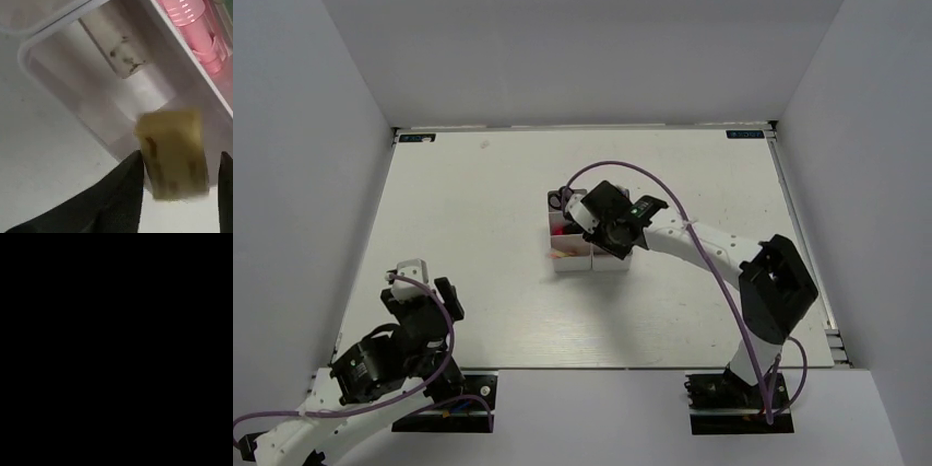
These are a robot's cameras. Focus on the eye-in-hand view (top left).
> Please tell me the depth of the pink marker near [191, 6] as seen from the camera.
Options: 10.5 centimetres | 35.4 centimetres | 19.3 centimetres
19.3 centimetres
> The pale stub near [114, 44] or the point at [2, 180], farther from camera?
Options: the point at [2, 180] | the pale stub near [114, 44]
the point at [2, 180]
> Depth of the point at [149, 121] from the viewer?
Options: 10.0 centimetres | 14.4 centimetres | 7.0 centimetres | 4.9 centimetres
14.4 centimetres
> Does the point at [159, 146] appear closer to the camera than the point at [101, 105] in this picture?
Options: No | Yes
Yes
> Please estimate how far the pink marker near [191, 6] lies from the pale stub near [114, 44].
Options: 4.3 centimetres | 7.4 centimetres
4.3 centimetres
